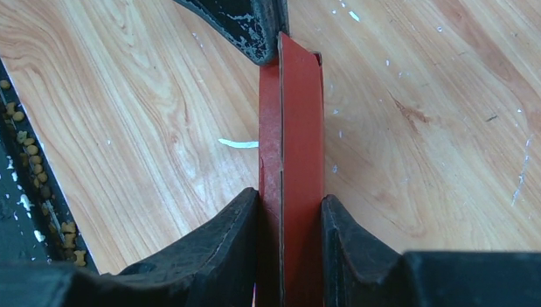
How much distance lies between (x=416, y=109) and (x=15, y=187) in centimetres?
24.9

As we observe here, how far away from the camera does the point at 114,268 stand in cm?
22.2

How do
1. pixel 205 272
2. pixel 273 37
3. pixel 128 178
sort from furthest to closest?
pixel 128 178 → pixel 273 37 → pixel 205 272

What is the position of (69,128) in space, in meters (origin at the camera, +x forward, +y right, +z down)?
(0.246, -0.125, -0.016)

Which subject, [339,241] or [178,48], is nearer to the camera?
[339,241]

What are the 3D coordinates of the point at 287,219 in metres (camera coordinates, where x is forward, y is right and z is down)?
(0.125, 0.006, 0.022)

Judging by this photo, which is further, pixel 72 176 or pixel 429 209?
pixel 72 176

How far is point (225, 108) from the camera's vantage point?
0.234 m

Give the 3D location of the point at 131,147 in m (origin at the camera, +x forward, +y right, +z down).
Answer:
(0.237, -0.084, -0.004)

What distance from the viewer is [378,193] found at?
20.9 centimetres

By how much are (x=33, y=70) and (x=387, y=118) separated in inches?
9.10

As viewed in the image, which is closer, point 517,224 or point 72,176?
point 517,224

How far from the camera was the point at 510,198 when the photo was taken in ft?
0.650

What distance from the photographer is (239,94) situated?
235 mm

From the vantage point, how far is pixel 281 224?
0.406 ft

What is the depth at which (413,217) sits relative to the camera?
0.668ft

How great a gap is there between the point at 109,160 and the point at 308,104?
0.486 ft

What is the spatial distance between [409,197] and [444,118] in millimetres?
52

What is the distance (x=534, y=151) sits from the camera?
0.202m

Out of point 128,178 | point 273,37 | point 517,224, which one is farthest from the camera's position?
point 128,178

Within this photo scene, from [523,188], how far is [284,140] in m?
0.154

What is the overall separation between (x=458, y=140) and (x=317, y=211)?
0.122 metres

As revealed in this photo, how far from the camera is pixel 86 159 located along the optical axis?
0.240m
